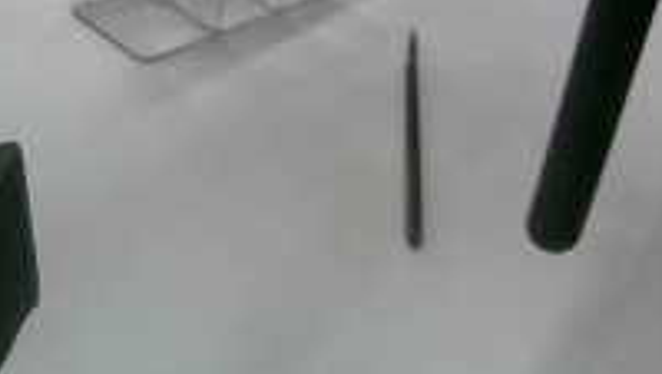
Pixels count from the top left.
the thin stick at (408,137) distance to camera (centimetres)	29.1
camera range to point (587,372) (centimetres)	22.5
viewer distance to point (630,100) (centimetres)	35.4
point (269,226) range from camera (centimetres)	24.3
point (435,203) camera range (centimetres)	26.9
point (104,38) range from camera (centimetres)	30.6
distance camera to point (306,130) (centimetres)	28.5
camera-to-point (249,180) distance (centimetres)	25.7
